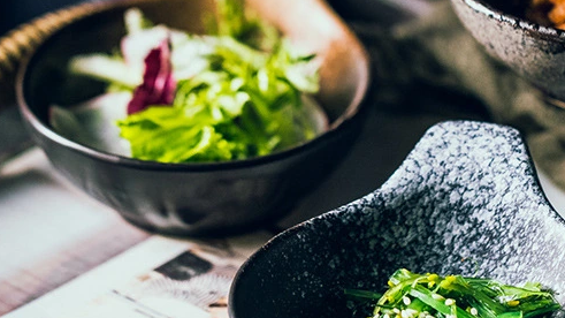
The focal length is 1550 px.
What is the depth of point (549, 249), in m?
0.467
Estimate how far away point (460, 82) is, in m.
0.617
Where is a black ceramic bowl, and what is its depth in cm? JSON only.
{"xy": [443, 236], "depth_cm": 48.7}
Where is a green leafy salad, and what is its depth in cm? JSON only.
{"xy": [198, 90], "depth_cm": 54.7}
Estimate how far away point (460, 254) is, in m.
0.486
